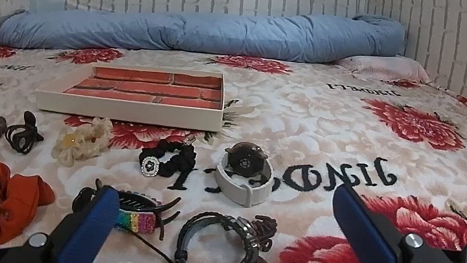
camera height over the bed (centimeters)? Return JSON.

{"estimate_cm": 16.4}

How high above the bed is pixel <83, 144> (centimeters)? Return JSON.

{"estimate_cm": 1.6}

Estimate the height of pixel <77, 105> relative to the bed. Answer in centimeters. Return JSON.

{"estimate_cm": 1.6}

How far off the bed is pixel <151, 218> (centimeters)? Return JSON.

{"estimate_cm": 1.5}

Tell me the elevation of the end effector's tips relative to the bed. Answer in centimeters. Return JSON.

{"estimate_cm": 8.3}

